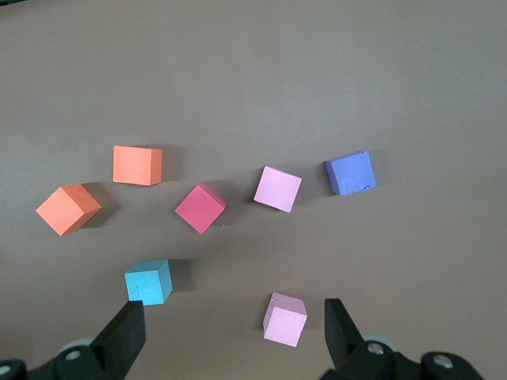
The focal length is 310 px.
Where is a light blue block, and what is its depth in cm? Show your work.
Pixel: (351, 170)
Opposite edges: (329, 179), (371, 168)
Size in the image = sqrt((371 - 329)**2 + (179 - 168)**2) = 43 px
True size ~ 6.8 cm
Depth = focal length * true size / size in the image = 310 * 6.8 / 43 = 49.0 cm
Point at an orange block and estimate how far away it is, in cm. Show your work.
Pixel: (136, 165)
Opposite edges: (113, 164), (161, 167)
Size in the image = sqrt((161 - 113)**2 + (167 - 164)**2) = 48 px
True size ~ 7.6 cm
Depth = focal length * true size / size in the image = 310 * 7.6 / 48 = 49.1 cm
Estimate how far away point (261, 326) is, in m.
0.586
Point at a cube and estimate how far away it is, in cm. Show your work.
Pixel: (71, 206)
Opposite edges: (54, 193), (83, 224)
Size in the image = sqrt((83 - 54)**2 + (224 - 193)**2) = 42 px
True size ~ 7.2 cm
Depth = focal length * true size / size in the image = 310 * 7.2 / 42 = 53.1 cm
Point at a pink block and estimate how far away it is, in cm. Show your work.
Pixel: (286, 314)
Opposite edges: (278, 342), (291, 297)
Size in the image = sqrt((291 - 278)**2 + (342 - 297)**2) = 47 px
True size ~ 7.9 cm
Depth = focal length * true size / size in the image = 310 * 7.9 / 47 = 52.1 cm
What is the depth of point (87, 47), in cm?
53.3
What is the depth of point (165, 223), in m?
0.570
